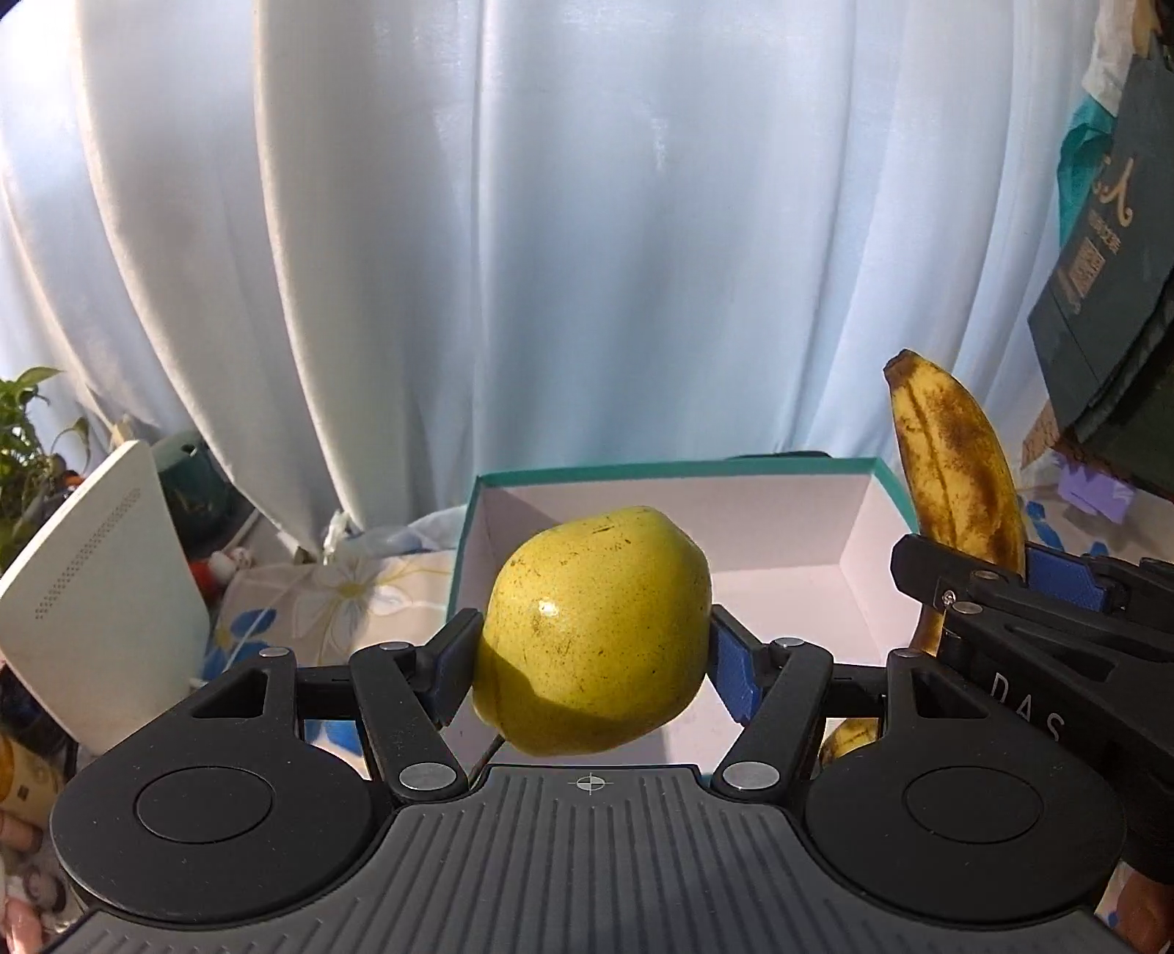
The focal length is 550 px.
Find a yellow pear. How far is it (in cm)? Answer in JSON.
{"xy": [593, 650], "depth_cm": 11.1}
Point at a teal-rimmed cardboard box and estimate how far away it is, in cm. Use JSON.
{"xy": [797, 538], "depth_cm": 40.1}
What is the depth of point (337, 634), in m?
0.380
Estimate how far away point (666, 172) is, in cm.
36.2
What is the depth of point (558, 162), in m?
0.339
